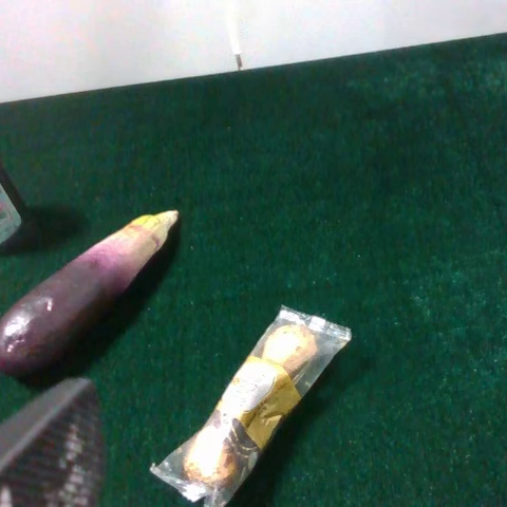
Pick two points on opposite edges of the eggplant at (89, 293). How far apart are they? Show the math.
Physical span ≈ 4.3 cm
Endpoints: (63, 267), (106, 310)
Span in the image = √((106 − 63)² + (310 − 267)²) = 61 px
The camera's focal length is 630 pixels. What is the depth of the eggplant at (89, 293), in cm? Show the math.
Depth = focal length × physical span ÷ span in the image = 630 × 4.3 ÷ 61 = 44.4 cm
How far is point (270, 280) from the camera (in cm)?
48.4
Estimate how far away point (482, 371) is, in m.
0.419
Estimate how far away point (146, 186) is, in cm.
56.6
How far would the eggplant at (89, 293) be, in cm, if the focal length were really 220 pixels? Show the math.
Depth = focal length × physical span ÷ span in the image = 220 × 4.3 ÷ 61 = 15.5 cm
